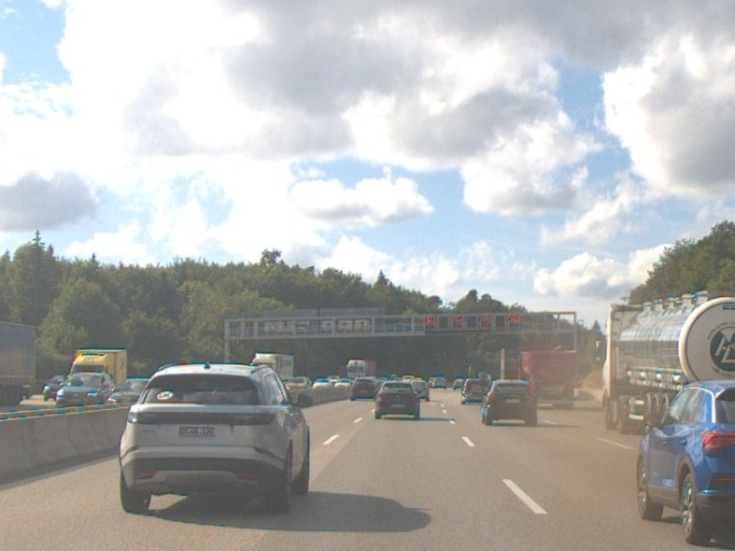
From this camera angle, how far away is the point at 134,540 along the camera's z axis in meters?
14.3

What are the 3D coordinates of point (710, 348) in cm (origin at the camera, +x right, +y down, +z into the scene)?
(789, 159, 3441)

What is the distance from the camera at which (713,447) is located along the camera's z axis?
517 inches

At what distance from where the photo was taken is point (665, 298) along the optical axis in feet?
133

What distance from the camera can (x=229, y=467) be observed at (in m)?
15.0

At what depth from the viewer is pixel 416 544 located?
1407 cm

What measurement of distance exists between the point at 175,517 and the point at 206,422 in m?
2.16

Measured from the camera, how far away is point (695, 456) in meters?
14.3

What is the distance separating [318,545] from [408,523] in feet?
8.26

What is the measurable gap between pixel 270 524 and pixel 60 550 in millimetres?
2884

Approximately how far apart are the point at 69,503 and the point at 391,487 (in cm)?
508

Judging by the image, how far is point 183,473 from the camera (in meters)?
15.0

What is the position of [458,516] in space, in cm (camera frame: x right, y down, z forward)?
(103, 262, 1702)

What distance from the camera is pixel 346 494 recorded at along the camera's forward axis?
1999cm

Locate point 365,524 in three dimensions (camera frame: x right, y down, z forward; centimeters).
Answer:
(-2, 254, 1607)

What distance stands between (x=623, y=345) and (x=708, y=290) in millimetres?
12060

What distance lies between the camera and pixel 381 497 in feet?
64.7
